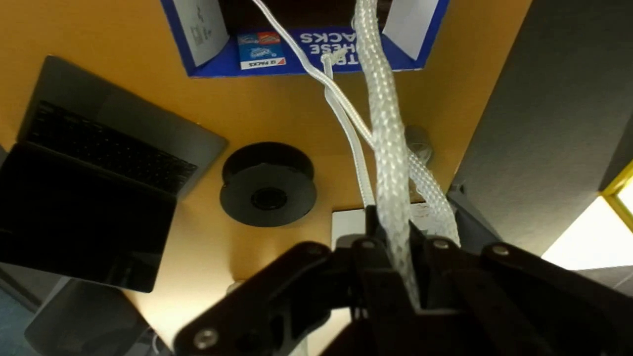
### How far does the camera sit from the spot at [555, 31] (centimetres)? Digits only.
173.0

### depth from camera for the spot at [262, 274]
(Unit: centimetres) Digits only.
10.9

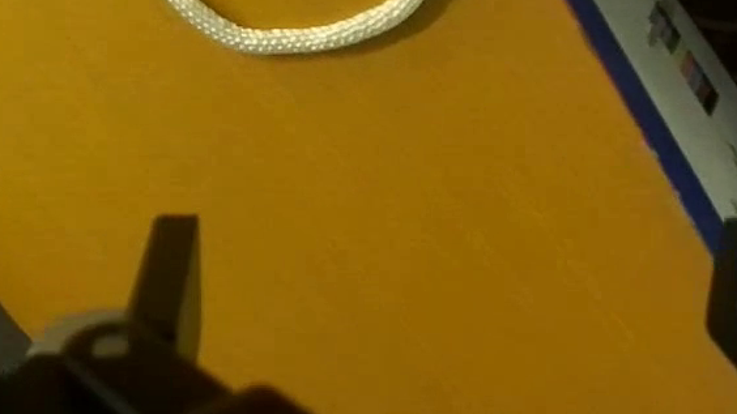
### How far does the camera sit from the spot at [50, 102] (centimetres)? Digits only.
57.7

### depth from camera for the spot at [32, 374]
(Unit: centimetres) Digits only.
11.6

